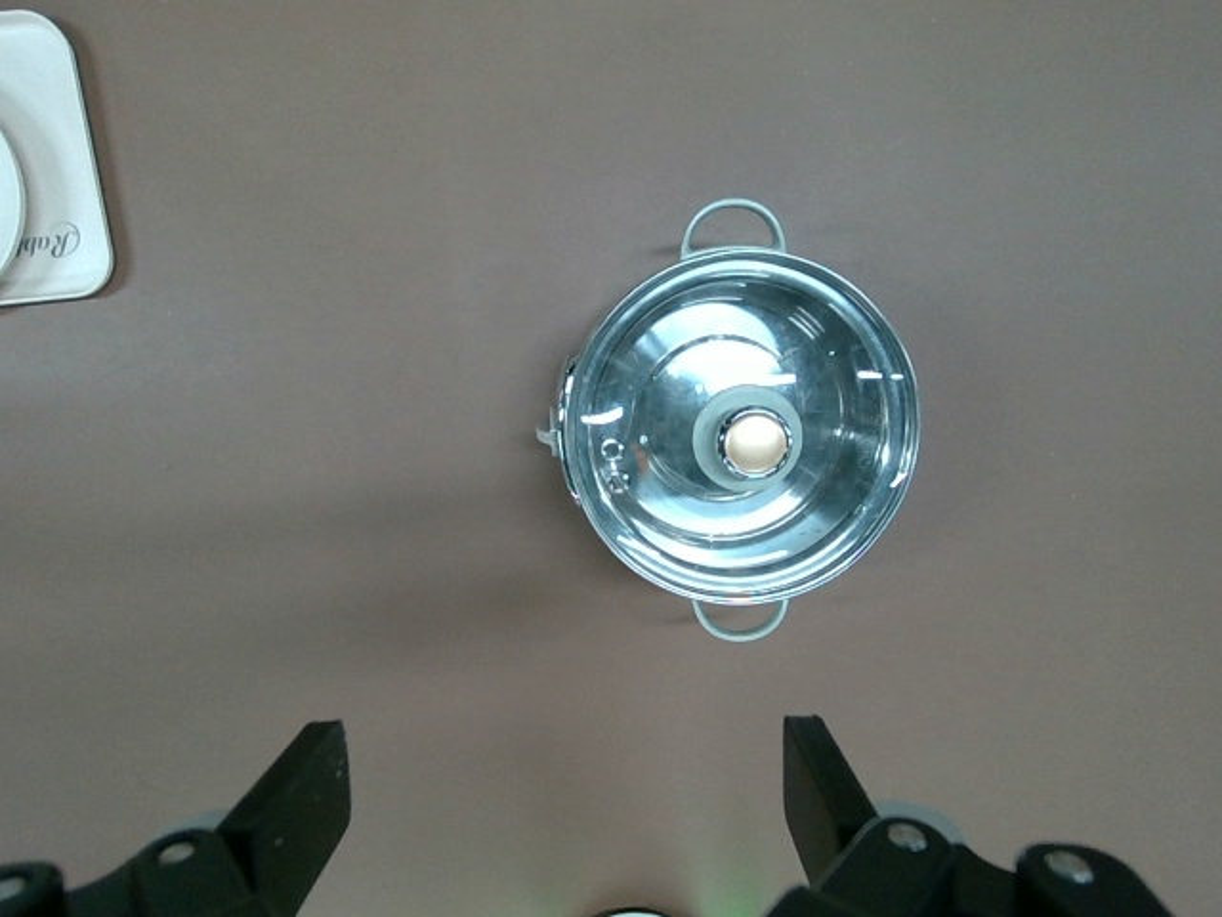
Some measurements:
depth of the pot @ <732, 434> 450 mm
Check whether the width of the pot @ <732, 434> is under 500 mm. yes
